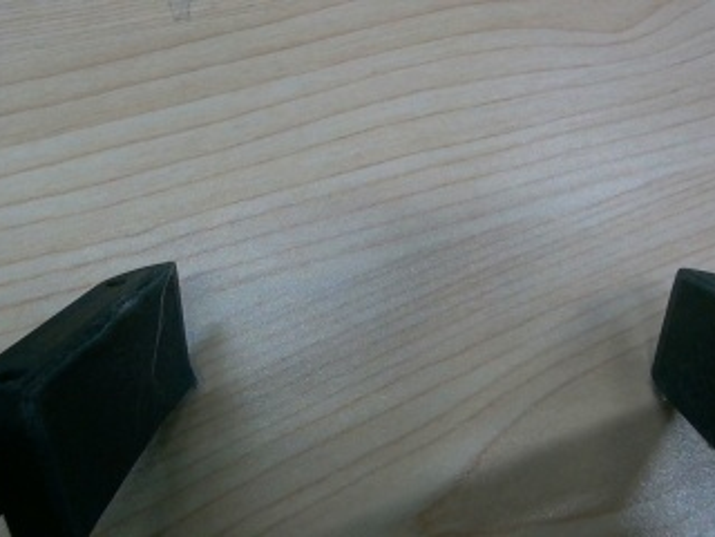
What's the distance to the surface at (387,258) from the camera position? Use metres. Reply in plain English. I'd estimate 0.107 m.
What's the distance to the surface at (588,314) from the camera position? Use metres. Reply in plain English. I'd estimate 0.100 m.
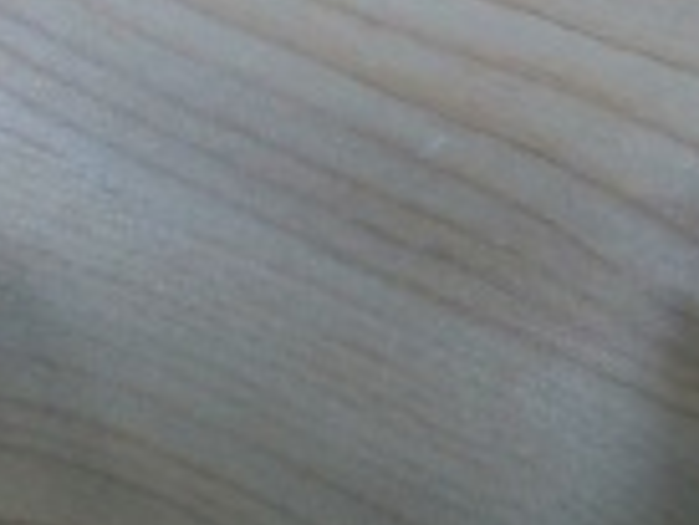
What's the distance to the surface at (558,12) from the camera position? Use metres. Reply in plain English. I'd estimate 0.123 m.
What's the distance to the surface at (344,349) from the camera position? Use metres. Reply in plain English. I'd estimate 0.106 m.
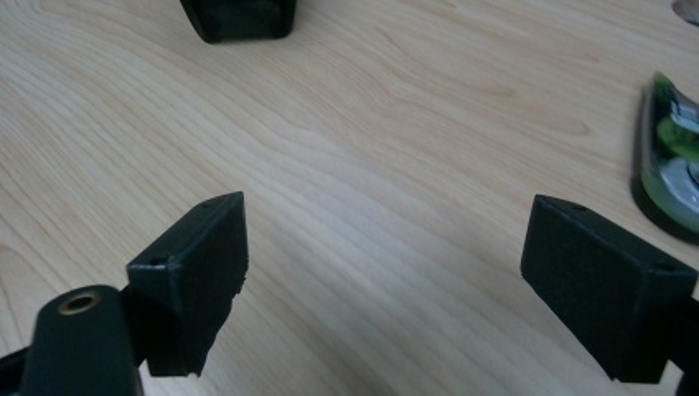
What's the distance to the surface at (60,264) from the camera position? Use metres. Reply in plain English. I'd estimate 0.141 m.
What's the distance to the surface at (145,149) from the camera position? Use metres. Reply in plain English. I'd estimate 0.175 m.
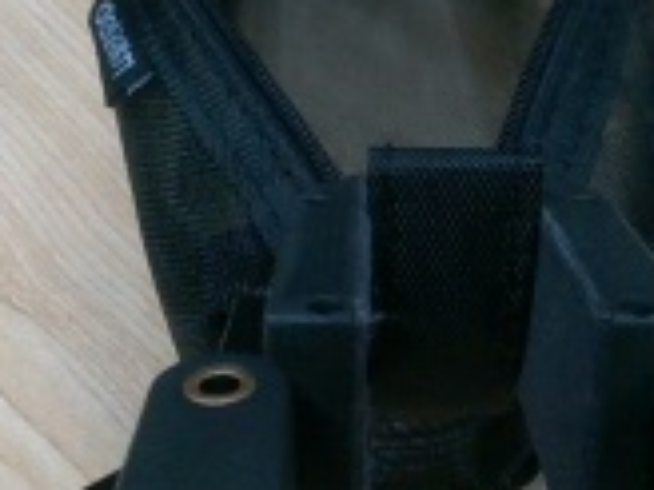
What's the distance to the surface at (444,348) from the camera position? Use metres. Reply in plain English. I'd estimate 0.095 m.
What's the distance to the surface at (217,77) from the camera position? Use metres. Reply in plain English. I'd estimate 0.116 m.
